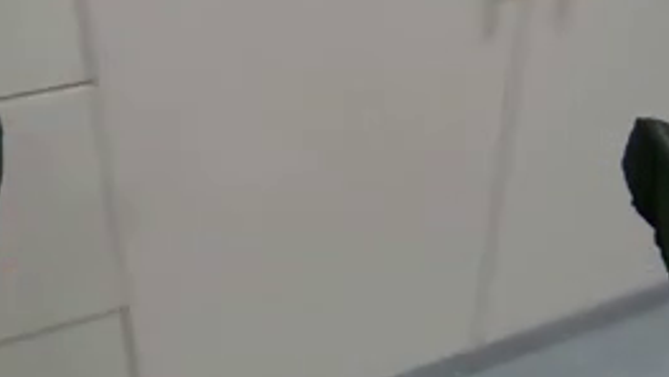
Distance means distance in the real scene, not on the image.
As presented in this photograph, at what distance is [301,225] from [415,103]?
0.520 ft

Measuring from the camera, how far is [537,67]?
836mm

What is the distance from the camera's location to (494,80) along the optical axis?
0.819 meters

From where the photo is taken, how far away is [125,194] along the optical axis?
678 millimetres

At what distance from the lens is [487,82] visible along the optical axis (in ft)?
2.682

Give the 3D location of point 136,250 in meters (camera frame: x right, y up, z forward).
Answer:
(-0.175, -0.055, 0.714)

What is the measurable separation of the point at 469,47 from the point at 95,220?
37.4cm

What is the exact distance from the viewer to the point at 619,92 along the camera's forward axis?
0.919m

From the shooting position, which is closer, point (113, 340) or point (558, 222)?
point (113, 340)

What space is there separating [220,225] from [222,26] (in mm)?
193

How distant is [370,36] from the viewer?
716 millimetres

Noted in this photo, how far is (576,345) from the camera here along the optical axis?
3.799ft

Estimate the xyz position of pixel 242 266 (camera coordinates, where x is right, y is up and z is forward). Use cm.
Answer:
(-8.9, -7.4, 78.7)

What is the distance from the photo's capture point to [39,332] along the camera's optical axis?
0.708 meters

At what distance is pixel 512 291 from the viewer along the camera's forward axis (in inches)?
41.02

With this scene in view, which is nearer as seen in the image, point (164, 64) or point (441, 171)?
point (164, 64)

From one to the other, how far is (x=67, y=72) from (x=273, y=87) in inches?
6.93

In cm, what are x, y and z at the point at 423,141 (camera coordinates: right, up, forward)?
(8.4, 4.6, 82.1)

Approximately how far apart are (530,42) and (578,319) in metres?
0.505

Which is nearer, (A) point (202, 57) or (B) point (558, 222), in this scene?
(A) point (202, 57)

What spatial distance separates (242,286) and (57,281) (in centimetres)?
18.5
